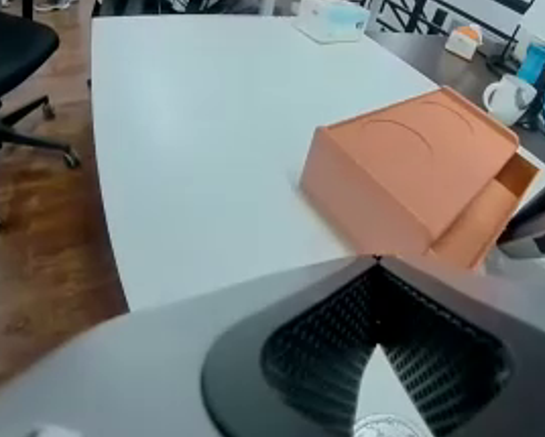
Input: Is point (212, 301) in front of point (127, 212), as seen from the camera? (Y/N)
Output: Y
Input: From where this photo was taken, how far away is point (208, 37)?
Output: 492 millimeters
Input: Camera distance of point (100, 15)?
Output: 1024 millimeters
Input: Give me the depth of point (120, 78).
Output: 386 millimeters
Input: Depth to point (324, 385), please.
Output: 93 millimeters
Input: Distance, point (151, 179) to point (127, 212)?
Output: 41 millimeters
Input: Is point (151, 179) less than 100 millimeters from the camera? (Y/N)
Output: N
